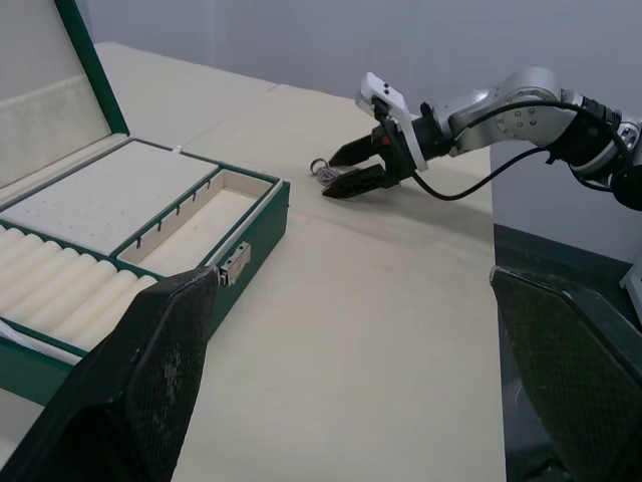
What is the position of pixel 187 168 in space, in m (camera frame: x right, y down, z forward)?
(-0.117, -0.063, 0.346)

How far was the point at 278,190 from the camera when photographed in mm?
334

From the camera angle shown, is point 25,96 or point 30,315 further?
point 25,96

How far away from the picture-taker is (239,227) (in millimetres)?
292

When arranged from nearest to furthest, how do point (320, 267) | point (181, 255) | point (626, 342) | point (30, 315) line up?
point (626, 342)
point (30, 315)
point (181, 255)
point (320, 267)

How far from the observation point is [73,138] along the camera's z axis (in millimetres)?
380

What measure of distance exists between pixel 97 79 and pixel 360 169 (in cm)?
27.8

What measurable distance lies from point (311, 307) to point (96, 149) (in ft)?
0.858

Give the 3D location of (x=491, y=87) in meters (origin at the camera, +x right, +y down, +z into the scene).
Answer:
(0.162, -0.144, 0.370)

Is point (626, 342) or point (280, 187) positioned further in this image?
point (280, 187)

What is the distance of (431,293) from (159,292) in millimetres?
302

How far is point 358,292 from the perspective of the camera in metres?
0.339

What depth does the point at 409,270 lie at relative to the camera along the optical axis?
368 mm

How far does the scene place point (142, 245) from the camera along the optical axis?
0.274m

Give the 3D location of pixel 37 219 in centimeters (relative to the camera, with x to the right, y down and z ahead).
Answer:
(-20.0, -1.4, 27.7)

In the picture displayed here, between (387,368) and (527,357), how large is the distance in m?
0.210

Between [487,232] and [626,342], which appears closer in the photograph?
[626,342]

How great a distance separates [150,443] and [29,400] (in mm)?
237

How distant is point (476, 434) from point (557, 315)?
0.217m

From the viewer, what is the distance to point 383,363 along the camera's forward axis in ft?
0.938

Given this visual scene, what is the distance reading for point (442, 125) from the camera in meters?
0.376

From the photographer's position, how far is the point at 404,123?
1.215ft

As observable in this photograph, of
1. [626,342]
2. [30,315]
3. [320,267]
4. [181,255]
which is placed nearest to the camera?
[626,342]
